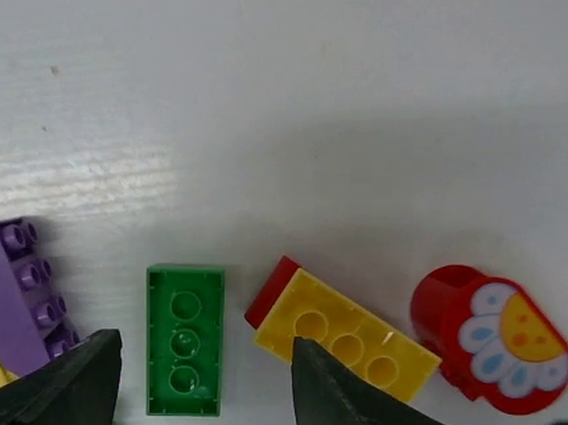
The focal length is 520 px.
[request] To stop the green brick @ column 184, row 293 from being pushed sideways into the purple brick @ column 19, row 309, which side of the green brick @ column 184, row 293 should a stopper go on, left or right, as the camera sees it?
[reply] left
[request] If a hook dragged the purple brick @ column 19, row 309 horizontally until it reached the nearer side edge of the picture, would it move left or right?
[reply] left
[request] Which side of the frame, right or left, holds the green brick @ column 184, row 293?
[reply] left
